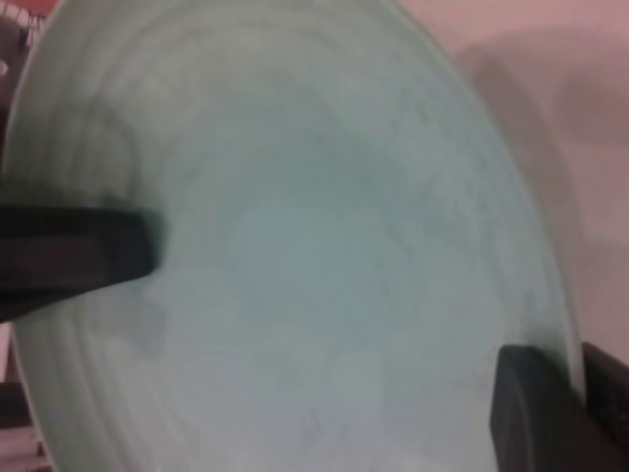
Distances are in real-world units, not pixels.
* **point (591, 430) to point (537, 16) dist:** 6.3 inches.
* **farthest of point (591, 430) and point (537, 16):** Point (537, 16).
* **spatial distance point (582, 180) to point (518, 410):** 4.7 inches.
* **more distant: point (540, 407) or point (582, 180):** Point (582, 180).
